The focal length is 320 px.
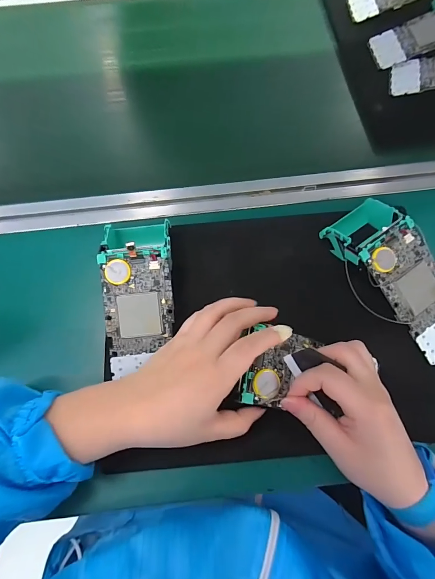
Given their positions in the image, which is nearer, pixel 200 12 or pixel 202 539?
pixel 202 539

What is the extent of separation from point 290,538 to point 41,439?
7.90 inches

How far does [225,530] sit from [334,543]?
16.7cm

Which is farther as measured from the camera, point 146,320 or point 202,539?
point 146,320

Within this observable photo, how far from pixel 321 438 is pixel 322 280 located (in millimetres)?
165

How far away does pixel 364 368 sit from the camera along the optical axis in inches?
10.22

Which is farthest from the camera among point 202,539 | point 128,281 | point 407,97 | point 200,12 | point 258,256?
point 200,12

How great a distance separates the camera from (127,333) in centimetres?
30.8

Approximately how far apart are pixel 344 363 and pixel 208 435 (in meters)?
0.126

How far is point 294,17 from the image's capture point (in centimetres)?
50.8

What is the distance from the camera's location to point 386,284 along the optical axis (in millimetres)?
311

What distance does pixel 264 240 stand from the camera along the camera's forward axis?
368mm

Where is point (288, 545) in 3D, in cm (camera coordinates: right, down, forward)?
(5.4, 19.3, 24.5)

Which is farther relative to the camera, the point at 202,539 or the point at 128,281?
the point at 128,281

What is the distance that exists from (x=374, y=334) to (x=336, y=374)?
10.5 cm

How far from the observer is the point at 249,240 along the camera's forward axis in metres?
0.368

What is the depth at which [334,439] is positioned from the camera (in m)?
0.247

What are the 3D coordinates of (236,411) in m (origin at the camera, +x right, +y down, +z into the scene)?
(0.017, 0.105, 0.276)

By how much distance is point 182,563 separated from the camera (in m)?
0.206

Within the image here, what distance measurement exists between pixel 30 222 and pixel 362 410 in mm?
410

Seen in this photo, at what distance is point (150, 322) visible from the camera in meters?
0.309

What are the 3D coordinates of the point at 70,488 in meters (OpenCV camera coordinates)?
(-0.127, 0.171, 0.278)

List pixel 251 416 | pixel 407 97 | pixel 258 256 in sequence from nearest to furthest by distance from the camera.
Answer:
pixel 251 416, pixel 258 256, pixel 407 97
